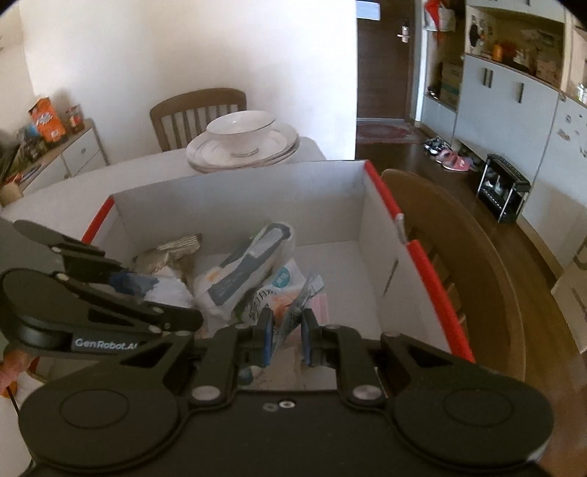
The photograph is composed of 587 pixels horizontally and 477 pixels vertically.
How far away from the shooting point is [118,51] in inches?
31.36

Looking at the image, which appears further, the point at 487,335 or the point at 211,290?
the point at 487,335

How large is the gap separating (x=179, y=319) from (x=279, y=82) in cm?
117.3

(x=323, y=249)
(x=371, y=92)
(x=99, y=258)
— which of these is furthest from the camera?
(x=371, y=92)

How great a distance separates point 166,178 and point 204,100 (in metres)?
0.722

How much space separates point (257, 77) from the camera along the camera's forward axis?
1.013 meters

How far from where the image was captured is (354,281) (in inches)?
11.23

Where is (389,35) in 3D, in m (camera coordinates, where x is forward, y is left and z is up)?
(1.974, -1.020, 2.183)

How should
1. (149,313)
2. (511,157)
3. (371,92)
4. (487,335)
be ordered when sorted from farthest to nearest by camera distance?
(371,92)
(511,157)
(487,335)
(149,313)

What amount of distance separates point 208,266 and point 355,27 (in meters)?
1.176

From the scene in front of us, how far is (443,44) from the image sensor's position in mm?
1751

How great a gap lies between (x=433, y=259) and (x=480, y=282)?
11.9 cm

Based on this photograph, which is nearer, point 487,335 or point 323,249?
point 487,335

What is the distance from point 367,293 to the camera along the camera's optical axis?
27.3 cm

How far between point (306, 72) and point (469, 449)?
50.20 inches

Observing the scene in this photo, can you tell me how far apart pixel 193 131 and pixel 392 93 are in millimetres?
2356

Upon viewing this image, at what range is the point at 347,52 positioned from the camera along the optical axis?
0.941 meters

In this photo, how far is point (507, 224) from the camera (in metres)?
1.422

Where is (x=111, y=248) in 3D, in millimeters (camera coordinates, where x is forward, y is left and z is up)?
(250, 189, 3)

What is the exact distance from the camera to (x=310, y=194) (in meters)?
0.278

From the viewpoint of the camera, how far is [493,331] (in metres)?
0.215

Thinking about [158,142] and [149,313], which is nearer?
[149,313]

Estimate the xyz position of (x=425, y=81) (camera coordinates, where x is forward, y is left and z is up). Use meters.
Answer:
(2.180, -1.431, 1.773)
